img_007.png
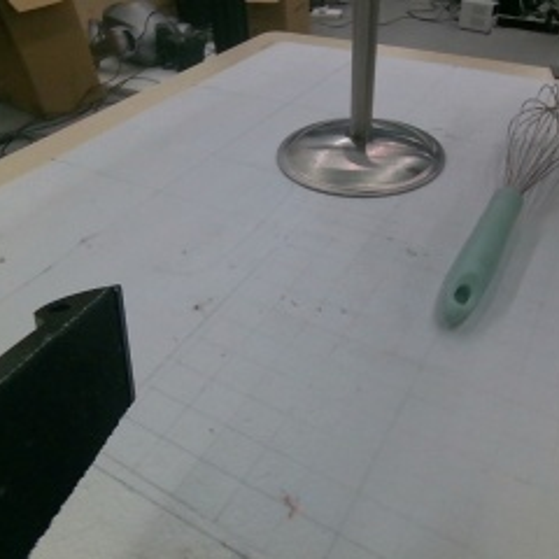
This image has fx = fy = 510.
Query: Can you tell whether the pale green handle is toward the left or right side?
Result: right
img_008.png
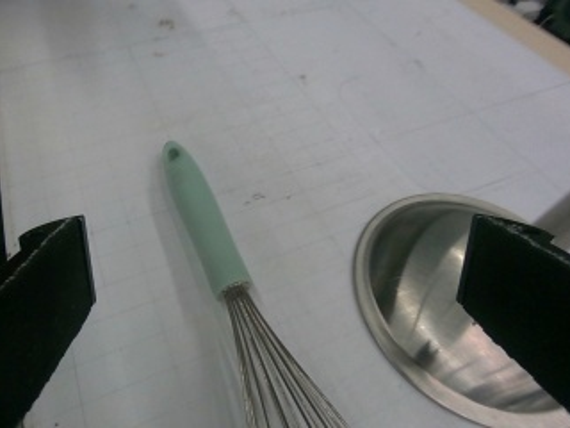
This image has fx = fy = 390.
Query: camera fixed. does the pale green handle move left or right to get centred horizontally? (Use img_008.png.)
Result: right
